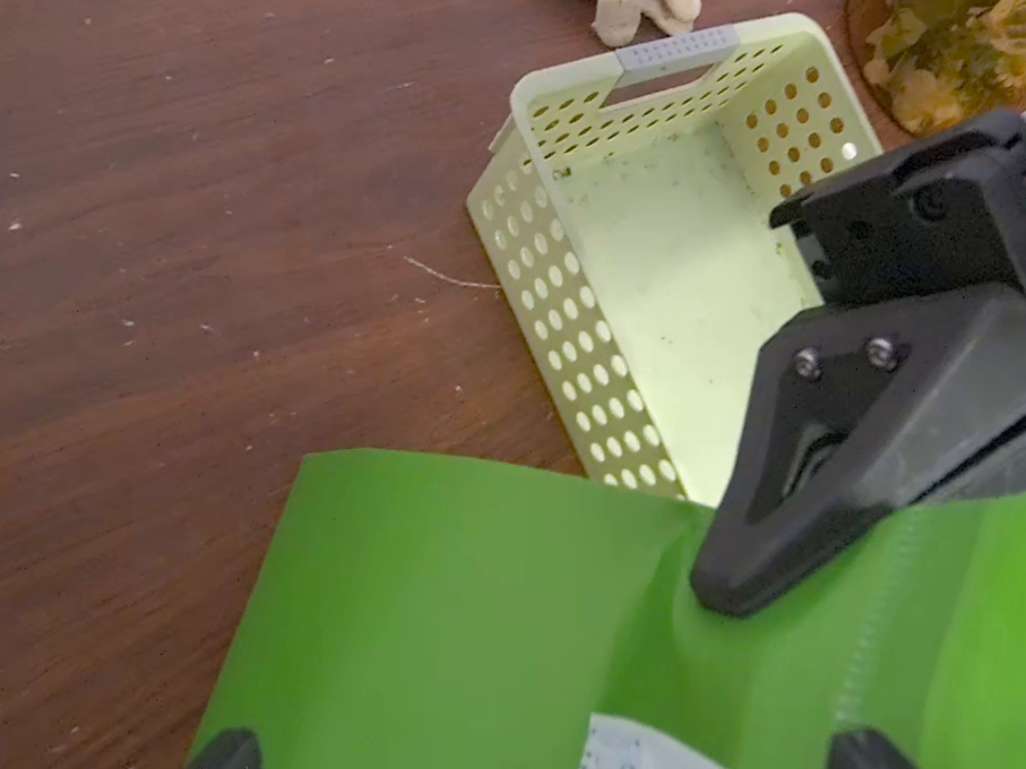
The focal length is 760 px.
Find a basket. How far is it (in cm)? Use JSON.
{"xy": [644, 167], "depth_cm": 44.2}
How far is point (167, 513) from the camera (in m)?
0.290
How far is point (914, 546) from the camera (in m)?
0.124
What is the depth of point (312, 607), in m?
0.230
